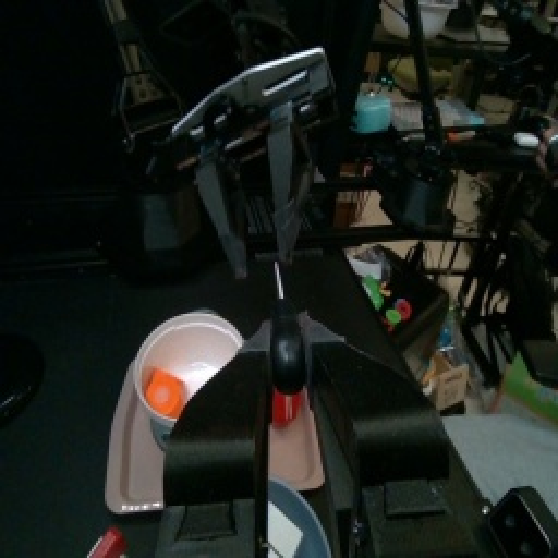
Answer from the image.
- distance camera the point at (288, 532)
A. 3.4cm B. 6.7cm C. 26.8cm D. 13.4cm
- C.
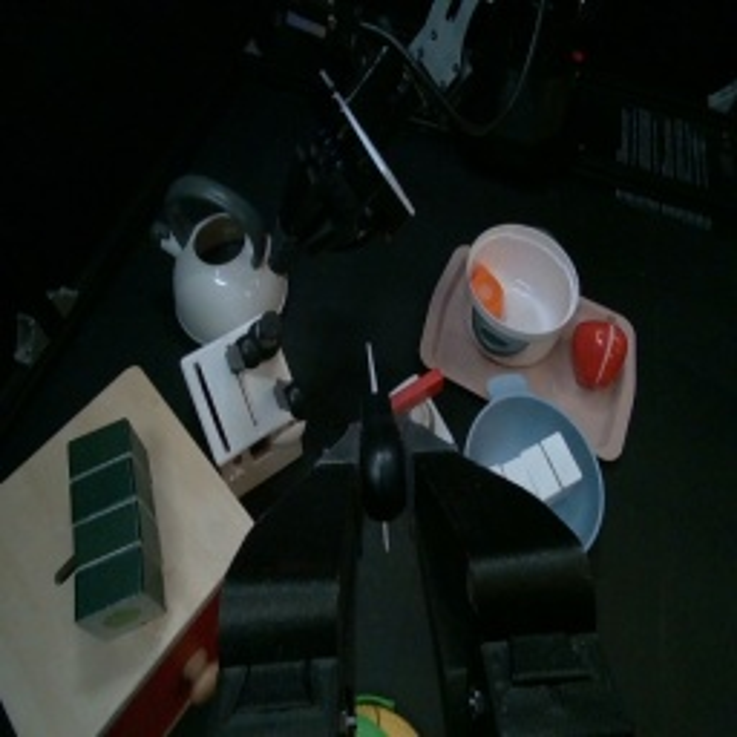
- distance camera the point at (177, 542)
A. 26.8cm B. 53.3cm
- A.
